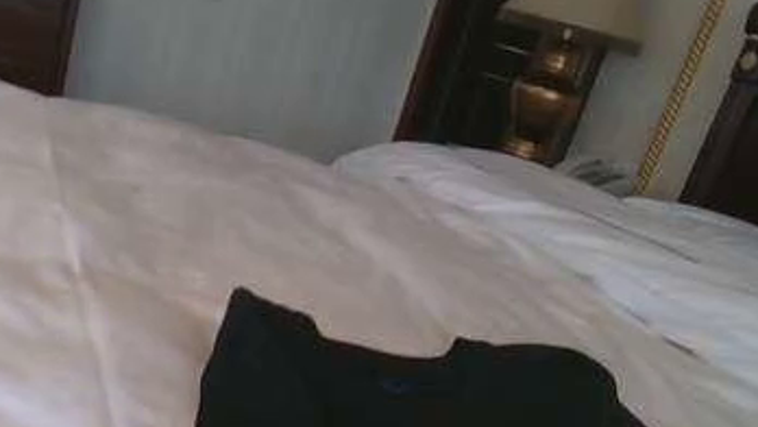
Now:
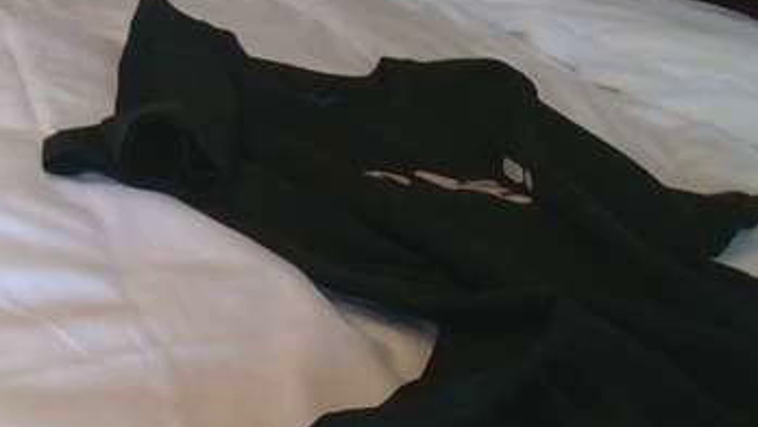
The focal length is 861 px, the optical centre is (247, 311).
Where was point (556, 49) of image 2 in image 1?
[626, 297]
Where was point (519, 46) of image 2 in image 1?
[589, 295]
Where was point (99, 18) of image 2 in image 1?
[177, 281]
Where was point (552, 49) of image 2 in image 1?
[622, 297]
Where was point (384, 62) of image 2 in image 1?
[460, 343]
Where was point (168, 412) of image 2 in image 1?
out of view
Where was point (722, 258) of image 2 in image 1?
out of view
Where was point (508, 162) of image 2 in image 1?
out of view
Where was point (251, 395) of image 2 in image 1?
out of view
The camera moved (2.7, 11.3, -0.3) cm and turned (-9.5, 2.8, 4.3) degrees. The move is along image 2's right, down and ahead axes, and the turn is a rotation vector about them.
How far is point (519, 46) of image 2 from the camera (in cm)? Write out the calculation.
In image 1: (589, 295)
Lens distortion: small
Corrected for the turn = (589, 295) rotated by (9.5, -2.8, -4.3) degrees = (540, 128)
Disparity in y = 128 − 46 = 82 px
Pixels from centre = 128 − 311 = -183 px
Depth = (focal length × move down − pixels from centre × move ahead) ÷ disparity = (861 × 11.3 − (-183) × (-0.3)) ÷ 82 = (9729.3 − 54.9) ÷ 82 = 9674.4 ÷ 82 = 118.0 cm
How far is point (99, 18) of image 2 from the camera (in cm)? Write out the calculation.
In image 1: (177, 281)
Lens distortion: small
Corrected for the turn = (177, 281) rotated by (9.5, -2.8, -4.3) degrees = (125, 143)
Disparity in y = 143 − 18 = 125 px
Pixels from centre = 143 − 311 = -168 px
Depth = (focal length × move down − pixels from centre × move ahead) ÷ disparity = (861 × 11.3 − (-168) × (-0.3)) ÷ 125 = (9729.3 − 50.4) ÷ 125 = 9678.9 ÷ 125 = 77.4 cm
